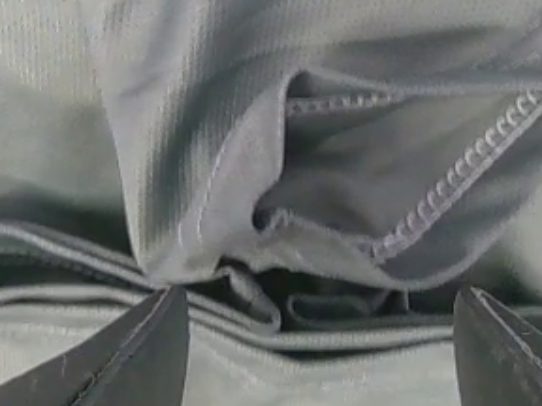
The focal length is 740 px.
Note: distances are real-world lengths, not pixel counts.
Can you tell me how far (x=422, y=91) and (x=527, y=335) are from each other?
0.197ft

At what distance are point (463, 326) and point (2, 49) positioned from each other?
0.380ft

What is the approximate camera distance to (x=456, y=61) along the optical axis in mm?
154

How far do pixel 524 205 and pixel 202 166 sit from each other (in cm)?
7.3

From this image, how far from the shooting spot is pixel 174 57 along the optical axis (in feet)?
0.505

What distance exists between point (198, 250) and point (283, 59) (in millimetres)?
46

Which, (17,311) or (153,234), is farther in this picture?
(17,311)

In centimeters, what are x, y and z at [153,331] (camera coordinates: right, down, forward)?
(-1.9, 2.1, 12.0)

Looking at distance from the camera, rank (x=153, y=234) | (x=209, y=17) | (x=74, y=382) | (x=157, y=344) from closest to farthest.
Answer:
(x=74, y=382)
(x=157, y=344)
(x=209, y=17)
(x=153, y=234)

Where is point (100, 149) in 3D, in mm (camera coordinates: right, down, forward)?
(-41, -13, 182)

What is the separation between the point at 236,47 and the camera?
0.155 m

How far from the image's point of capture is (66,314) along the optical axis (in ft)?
0.634

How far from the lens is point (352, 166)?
168 mm

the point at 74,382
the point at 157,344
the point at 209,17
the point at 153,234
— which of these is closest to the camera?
the point at 74,382

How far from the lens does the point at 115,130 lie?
166 mm

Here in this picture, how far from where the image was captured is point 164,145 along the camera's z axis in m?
0.161

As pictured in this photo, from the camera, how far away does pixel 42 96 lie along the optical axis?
0.175 metres

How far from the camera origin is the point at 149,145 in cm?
16.1

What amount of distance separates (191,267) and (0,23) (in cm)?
6.8

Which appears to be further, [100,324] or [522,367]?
[100,324]

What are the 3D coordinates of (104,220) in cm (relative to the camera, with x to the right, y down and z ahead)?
(-4.2, 0.5, 19.3)

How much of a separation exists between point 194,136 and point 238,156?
0.48 inches

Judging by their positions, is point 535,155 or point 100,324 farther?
point 100,324
